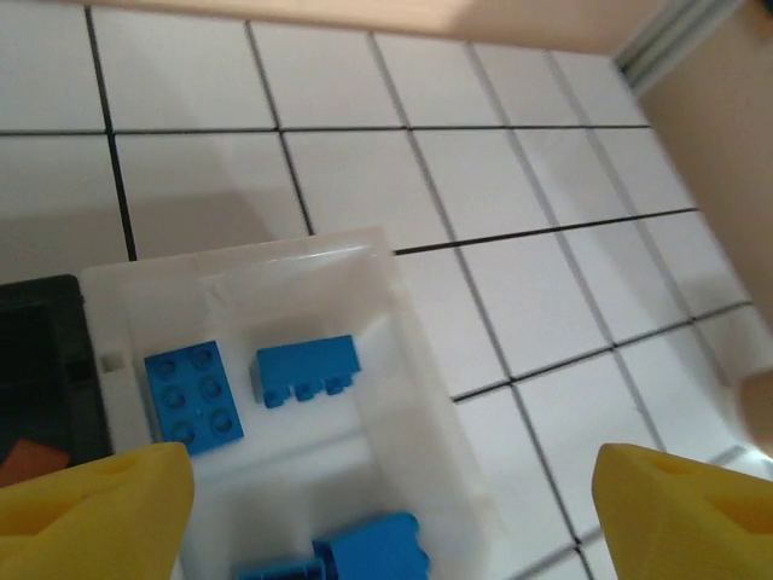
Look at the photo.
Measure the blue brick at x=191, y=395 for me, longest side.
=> 4.6cm.
